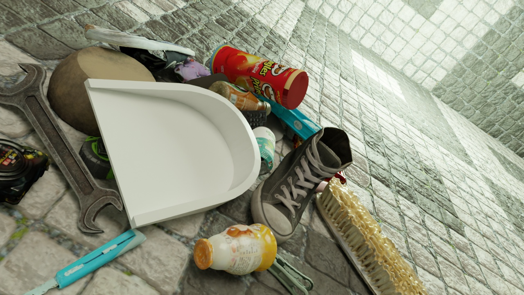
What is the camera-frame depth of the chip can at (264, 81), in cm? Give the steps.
Opposite edges: (210, 61), (306, 93)
Actual span across the line of sight ≈ 22.3 cm
Apparent span = sqrt((306 - 210)^2 + (93 - 61)^2) = 101 px
Focal length ≈ 380 px
Depth = focal length * actual span / apparent span = 380 * 22.3 / 101 = 83.9 cm
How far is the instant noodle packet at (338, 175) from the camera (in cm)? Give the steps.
Opposite edges: (292, 139), (345, 183)
Actual span across the line of sight ≈ 15.1 cm
Apparent span = sqrt((345 - 292)^2 + (183 - 139)^2) = 69 px
Depth = focal length * actual span / apparent span = 380 * 15.1 / 69 = 83.2 cm
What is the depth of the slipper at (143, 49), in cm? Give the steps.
Opposite edges: (84, 30), (194, 56)
Actual span across the line of sight ≈ 20.9 cm
Apparent span = sqrt((194 - 84)^2 + (56 - 30)^2) = 113 px
Depth = focal length * actual span / apparent span = 380 * 20.9 / 113 = 70.3 cm
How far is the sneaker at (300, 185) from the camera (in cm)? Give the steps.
Opposite edges: (341, 129), (263, 224)
Actual span across the line of sight ≈ 20.2 cm
Apparent span = sqrt((341 - 263)^2 + (224 - 129)^2) = 123 px
Depth = focal length * actual span / apparent span = 380 * 20.2 / 123 = 62.4 cm
